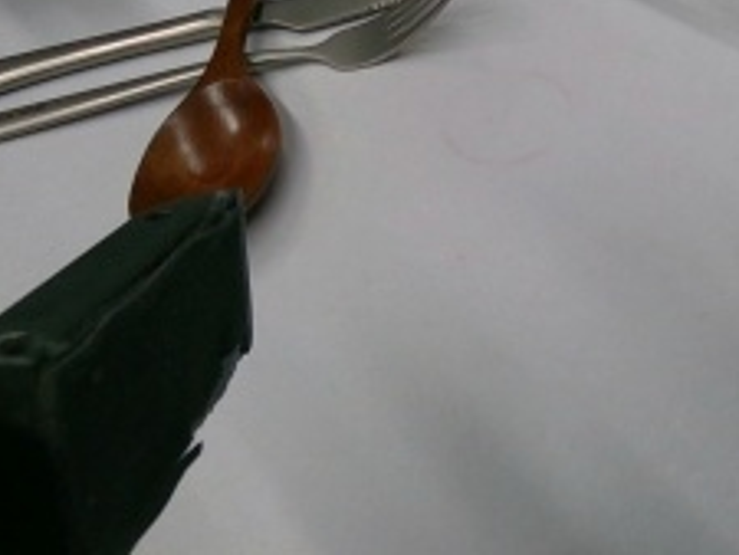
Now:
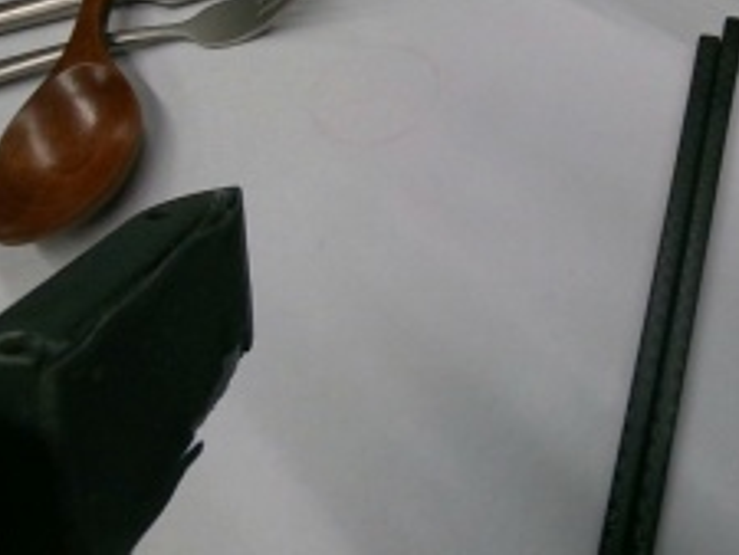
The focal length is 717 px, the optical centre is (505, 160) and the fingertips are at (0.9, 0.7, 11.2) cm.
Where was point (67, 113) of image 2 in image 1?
[212, 123]
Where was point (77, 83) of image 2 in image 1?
[222, 95]
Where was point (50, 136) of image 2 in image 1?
[196, 144]
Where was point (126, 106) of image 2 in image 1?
[267, 119]
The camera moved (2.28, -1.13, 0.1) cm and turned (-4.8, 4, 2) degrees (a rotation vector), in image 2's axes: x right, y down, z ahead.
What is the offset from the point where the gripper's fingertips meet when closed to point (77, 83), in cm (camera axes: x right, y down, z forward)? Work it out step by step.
Same point in image 1: (222, 95)
Lens distortion: small
Corrected for the turn = (222, 95) rotated by (4.8, -4, -2) degrees = (156, 42)
Disparity in x = 156 - 77 = 79 px
Pixels from centre = 156 - 505 = -349 px
Depth = (focal length * move right - pixels from centre * move ahead) / disparity = (717 * 2.28 - (-349) * 0.1) / 79 = (1634.76 - (-34.9)) / 79 = 1669.66 / 79 = 21.1 cm
Right of the camera ~ -12.8 cm
Down from the camera ~ -2.3 cm
Offset = (right, down, depth) - fingertips = (-12.8, -2.3, 21.1) - (0.9, 0.7, 11.2) = (-13.7, -3.0, 9.9) cm
Between the fingers? no
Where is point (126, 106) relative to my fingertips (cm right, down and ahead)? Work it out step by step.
Same point in image 1: (267, 119)
Lens distortion: small
Corrected for the turn = (267, 119) rotated by (4.8, -4, -2) degrees = (205, 66)
Disparity in x = 205 - 126 = 79 px
Pixels from centre = 205 - 505 = -300 px
Depth = (focal length * move right - pixels from centre * move ahead) / disparity = (717 * 2.28 - (-300) * 0.1) / 79 = (1634.76 - (-30)) / 79 = 1664.76 / 79 = 21.1 cm
Right of the camera = (x - centre x) * depth / focal length = (126 - 505) * 21.1 / 717 = -11.2 cm
Down from the camera = (y - centre y) * depth / focal length = (106 - 160) * 21.1 / 717 = -1.6 cm
Offset = (right, down, depth) - fingertips = (-11.2, -1.6, 21.1) - (0.9, 0.7, 11.2) = (-12.1, -2.3, 9.9) cm
Between the fingers? no
